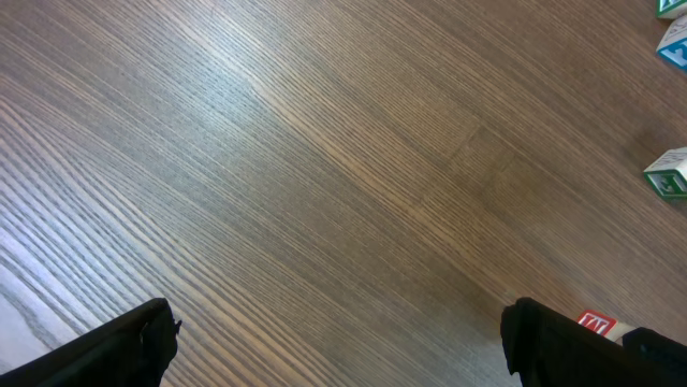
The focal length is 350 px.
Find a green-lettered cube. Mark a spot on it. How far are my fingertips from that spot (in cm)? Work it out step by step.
Where the fingertips would meet: pixel (342, 317), depth ≈ 9.5 cm
Green-lettered cube: pixel (667, 172), depth ≈ 27.1 cm
Ahead = object depth - fingertip depth = 27.1 - 9.5 = 17.6 cm
Right of the fingertips ≈ 25.4 cm
Down from the fingertips ≈ -5.1 cm
Distance = sqrt(ahead^2 + right^2 + down^2) = sqrt(17.6^2 + 25.4^2 + (-5.1)^2) = 31.3 cm
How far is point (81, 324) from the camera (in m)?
0.26
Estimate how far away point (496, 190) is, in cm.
28.3
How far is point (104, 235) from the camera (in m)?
0.26
